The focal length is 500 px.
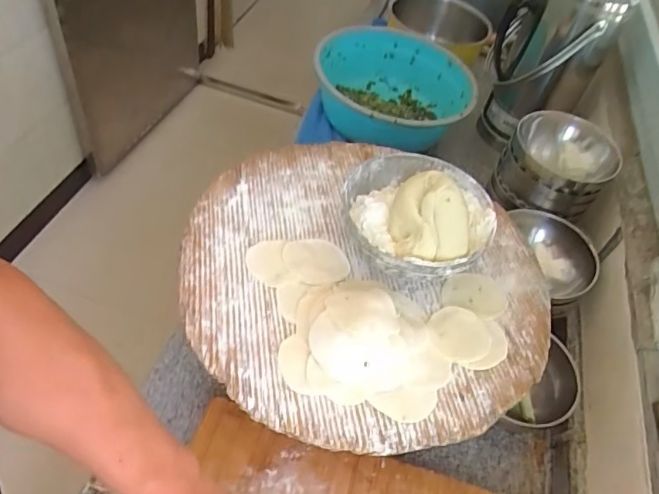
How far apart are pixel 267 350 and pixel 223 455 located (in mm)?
126

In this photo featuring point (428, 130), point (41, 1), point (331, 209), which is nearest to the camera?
point (331, 209)

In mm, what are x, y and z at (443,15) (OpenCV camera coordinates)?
(230, -467, 1011)

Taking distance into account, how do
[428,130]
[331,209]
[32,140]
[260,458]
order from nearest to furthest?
1. [260,458]
2. [331,209]
3. [428,130]
4. [32,140]

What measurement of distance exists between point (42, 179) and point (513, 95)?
4.424 ft

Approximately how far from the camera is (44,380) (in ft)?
1.141

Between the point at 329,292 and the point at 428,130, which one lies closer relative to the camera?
the point at 329,292

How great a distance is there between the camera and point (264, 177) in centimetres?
64.6

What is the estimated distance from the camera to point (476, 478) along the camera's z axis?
22.35 inches

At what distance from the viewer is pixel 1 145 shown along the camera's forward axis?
4.620 feet

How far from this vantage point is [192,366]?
60.1cm

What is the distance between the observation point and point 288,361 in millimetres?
499

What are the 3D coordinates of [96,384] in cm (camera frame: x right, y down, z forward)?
(-17.1, 10.1, 36.8)

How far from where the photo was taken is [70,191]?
1.787 m

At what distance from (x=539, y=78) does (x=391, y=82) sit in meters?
0.269

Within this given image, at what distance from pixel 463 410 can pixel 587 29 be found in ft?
1.988

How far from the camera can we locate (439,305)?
0.555 m

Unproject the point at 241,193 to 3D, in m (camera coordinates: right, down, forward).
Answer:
(-0.111, -0.067, 0.630)

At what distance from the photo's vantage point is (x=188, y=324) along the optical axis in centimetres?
50.5

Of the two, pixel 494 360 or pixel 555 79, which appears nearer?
pixel 494 360

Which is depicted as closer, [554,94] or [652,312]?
[652,312]

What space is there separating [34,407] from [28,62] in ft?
4.203

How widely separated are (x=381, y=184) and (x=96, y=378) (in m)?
0.379
